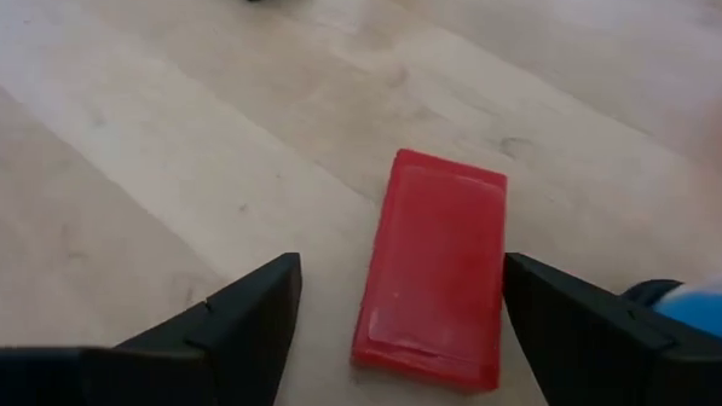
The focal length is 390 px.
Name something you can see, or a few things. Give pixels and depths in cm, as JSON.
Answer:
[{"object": "red flat block", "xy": [439, 266], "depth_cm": 10.2}]

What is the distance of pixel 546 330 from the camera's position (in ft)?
0.276

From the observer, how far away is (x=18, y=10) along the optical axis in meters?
0.161

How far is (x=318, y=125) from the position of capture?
144 millimetres

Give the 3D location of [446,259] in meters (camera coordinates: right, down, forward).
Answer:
(0.023, 0.015, 0.104)

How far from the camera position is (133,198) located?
12.3 cm

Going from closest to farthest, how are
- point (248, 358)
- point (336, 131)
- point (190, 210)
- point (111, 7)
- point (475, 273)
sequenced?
point (248, 358), point (475, 273), point (190, 210), point (336, 131), point (111, 7)

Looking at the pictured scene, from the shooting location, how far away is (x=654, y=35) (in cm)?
18.9

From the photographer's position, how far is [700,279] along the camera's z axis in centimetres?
12.4

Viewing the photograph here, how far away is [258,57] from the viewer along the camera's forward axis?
0.523 ft

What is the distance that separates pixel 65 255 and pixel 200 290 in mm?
41

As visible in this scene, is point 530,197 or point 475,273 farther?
point 530,197

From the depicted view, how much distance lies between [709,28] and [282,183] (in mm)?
229

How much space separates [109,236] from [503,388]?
0.120 metres

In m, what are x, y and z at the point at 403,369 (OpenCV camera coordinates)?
(0.010, 0.039, 0.092)

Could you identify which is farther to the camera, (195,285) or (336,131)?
(336,131)

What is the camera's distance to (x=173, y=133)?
0.448ft

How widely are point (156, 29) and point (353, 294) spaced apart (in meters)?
0.140
